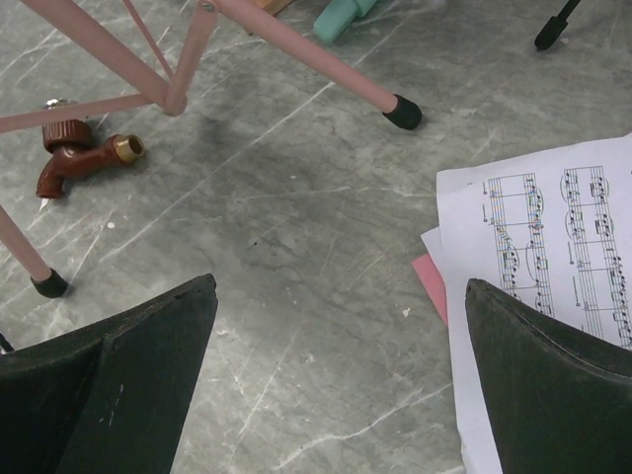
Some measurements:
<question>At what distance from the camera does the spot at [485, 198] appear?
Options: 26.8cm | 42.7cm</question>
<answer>26.8cm</answer>
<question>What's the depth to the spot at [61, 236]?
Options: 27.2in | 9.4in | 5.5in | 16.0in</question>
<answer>16.0in</answer>
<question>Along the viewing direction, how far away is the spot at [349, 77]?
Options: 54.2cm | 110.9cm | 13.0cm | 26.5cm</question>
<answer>26.5cm</answer>
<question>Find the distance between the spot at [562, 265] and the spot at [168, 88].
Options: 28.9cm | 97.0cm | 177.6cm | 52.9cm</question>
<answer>28.9cm</answer>
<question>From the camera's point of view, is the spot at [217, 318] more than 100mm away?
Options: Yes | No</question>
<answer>Yes</answer>
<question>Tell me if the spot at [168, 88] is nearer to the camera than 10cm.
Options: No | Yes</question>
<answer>No</answer>
